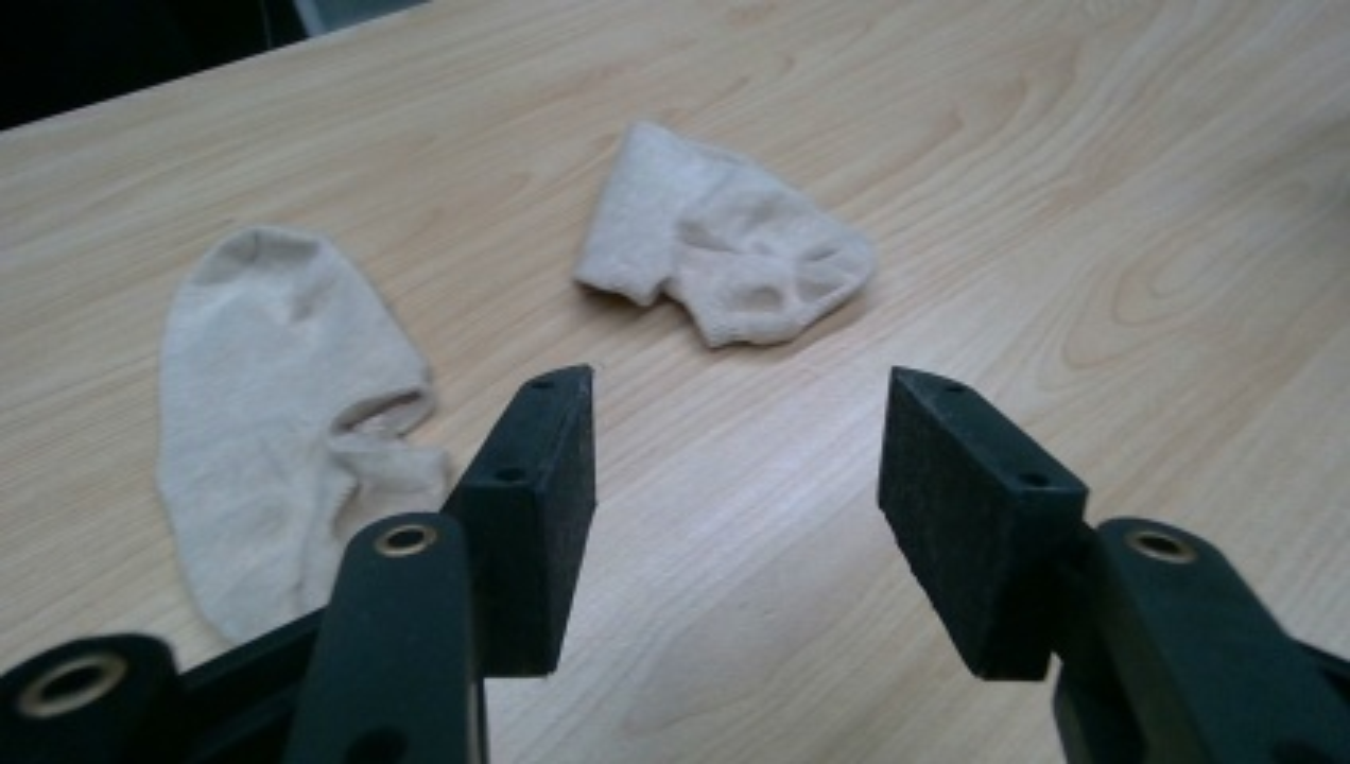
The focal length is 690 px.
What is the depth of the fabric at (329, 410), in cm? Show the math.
True size ≈ 8.4 cm
Opposite edges: (161, 459), (427, 383)
Size in pixels = √((427 - 161)² + (459 - 383)²) = 277 px
Depth = focal length × true size / size in pixels = 690 × 8.4 / 277 = 20.9 cm
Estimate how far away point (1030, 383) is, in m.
0.22
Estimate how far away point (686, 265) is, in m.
0.25
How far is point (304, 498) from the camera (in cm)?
19.9
